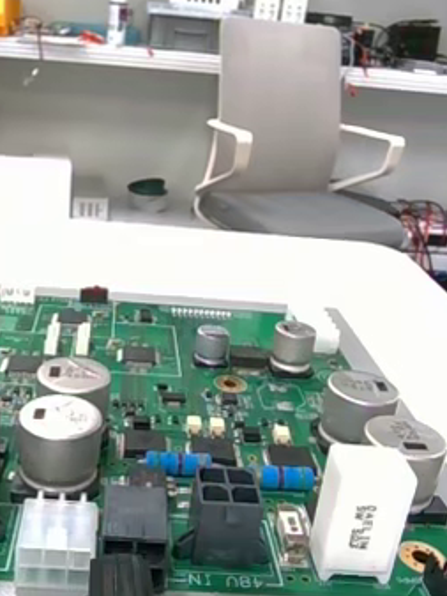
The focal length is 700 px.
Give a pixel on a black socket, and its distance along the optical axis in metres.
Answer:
(136,508), 0.133 metres

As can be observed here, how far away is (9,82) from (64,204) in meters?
0.63

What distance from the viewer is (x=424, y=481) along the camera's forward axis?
0.16 meters

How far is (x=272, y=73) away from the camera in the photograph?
2148 millimetres

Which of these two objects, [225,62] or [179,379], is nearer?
[179,379]

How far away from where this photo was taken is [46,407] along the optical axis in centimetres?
15.3

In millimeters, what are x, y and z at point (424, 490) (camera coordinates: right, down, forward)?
(45, 43, 158)

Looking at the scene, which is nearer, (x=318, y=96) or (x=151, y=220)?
(x=318, y=96)

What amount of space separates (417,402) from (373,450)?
41.6 centimetres

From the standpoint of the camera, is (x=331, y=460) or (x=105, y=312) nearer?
(x=331, y=460)

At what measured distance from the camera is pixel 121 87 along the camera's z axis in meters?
2.79

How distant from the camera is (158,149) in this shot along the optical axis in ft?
9.56

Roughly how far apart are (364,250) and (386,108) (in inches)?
88.81

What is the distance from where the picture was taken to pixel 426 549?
151 mm

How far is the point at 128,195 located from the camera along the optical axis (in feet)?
9.62

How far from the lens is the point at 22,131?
9.106 ft

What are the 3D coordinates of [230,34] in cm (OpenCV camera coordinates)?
(1.6, -76.2, 206.3)

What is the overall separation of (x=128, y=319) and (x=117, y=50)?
7.384 ft
